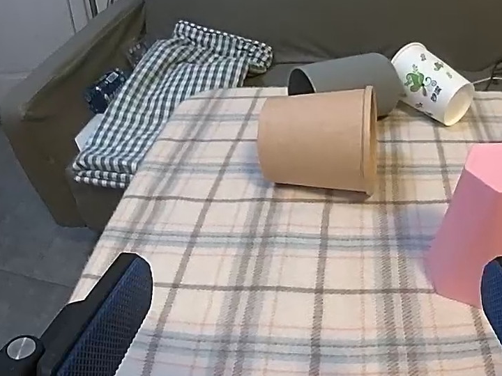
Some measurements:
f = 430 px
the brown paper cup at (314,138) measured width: 9.1 centimeters
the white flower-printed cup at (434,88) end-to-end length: 10.0 centimeters
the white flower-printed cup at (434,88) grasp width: 6.1 centimeters
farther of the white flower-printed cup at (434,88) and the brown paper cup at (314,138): The white flower-printed cup
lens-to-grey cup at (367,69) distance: 42.6 centimeters
